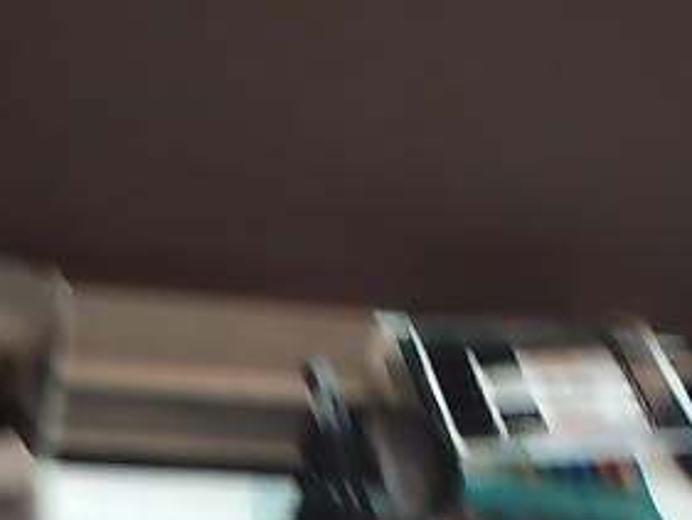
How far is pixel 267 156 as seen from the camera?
695 mm

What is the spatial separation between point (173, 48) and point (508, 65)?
0.20 metres

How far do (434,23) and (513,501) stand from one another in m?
0.29

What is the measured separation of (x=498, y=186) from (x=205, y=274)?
0.669ft

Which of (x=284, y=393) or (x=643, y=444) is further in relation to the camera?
(x=284, y=393)

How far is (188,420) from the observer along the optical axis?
2.420 feet

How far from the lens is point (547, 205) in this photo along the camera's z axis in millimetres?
746

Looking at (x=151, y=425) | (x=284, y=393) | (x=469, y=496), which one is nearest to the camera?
(x=469, y=496)

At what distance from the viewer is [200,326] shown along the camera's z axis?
75.9cm

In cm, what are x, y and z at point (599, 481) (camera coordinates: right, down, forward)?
(16.1, 14.1, 71.5)

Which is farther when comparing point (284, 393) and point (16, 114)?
point (284, 393)

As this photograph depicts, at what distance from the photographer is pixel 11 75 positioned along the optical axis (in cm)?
63.8

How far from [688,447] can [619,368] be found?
0.218 ft

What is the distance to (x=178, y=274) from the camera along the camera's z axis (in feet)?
2.48

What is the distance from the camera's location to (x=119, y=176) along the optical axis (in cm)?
69.4

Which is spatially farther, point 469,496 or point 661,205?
point 661,205

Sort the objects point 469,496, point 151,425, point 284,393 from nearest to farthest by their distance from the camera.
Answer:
point 469,496 < point 151,425 < point 284,393

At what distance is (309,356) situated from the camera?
784 millimetres

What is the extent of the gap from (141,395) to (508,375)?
0.24 meters

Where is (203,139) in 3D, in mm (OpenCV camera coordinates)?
(-87, -74, 681)

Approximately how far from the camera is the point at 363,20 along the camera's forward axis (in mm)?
639

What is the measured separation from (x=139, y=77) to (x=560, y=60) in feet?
0.81

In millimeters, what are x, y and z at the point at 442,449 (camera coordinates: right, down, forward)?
(60, 118, 693)
